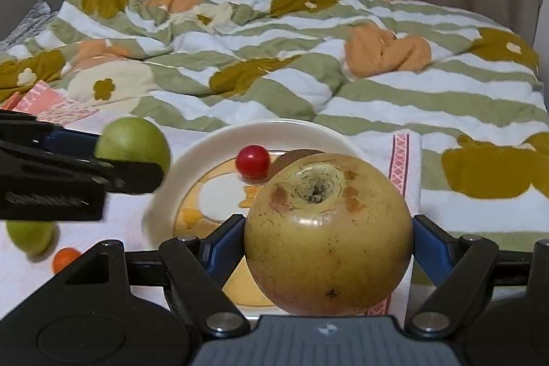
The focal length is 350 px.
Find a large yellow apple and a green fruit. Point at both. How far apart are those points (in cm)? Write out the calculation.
Large yellow apple: pixel (327, 241), depth ≈ 10.7 cm
Green fruit: pixel (128, 138), depth ≈ 19.1 cm
Difference across the image ≈ 12.4 cm
Depth difference = 19.1 − 10.7 = 8.4 cm
Distance = √(difference across the image² + depth difference²) = √(12.4² + 8.4²) = 15.0 cm
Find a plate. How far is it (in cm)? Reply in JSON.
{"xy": [202, 189], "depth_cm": 31.5}
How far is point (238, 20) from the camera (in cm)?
105.1
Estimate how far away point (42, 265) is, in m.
0.25
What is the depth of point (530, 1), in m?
1.03
